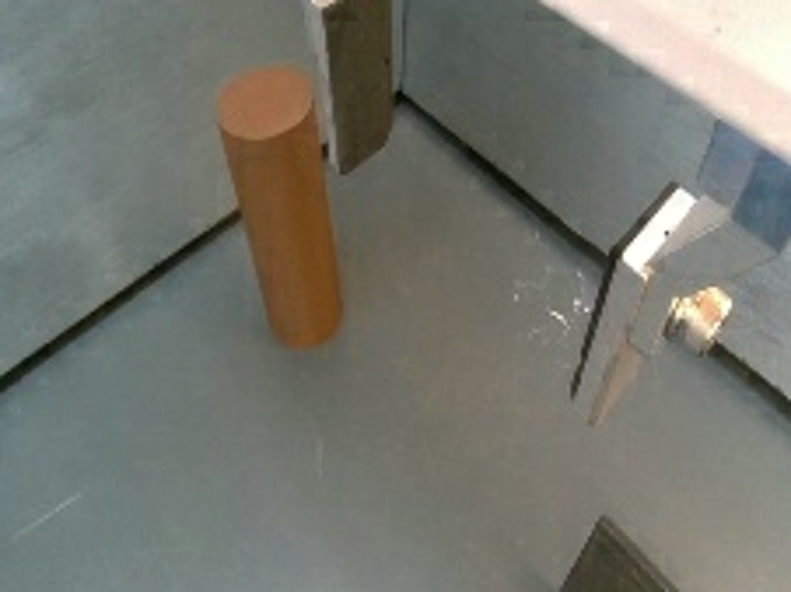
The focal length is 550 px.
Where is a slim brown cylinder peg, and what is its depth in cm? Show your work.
Location: (267, 117)
Edge pixels: (243, 213), (326, 201)
Size in pixels = sqrt((326 - 243)^2 + (213 - 201)^2) = 84 px
True size: about 3.6 cm
Depth = focal length * true size / size in pixels = 550 * 3.6 / 84 = 23.6 cm
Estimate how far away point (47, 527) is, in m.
0.245
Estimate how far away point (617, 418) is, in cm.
27.3
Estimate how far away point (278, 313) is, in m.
0.279
